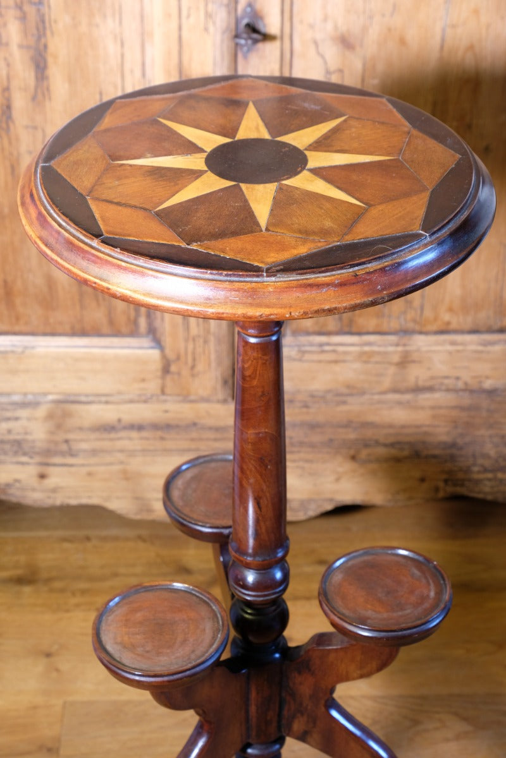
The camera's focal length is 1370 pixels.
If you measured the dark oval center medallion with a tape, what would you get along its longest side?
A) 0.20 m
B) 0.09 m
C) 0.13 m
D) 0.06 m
B)
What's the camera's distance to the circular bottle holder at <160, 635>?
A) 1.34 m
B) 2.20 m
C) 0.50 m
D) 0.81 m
A)
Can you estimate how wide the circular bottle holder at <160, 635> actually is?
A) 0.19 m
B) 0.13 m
B)
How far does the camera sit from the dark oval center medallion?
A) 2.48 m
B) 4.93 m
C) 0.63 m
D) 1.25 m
D)
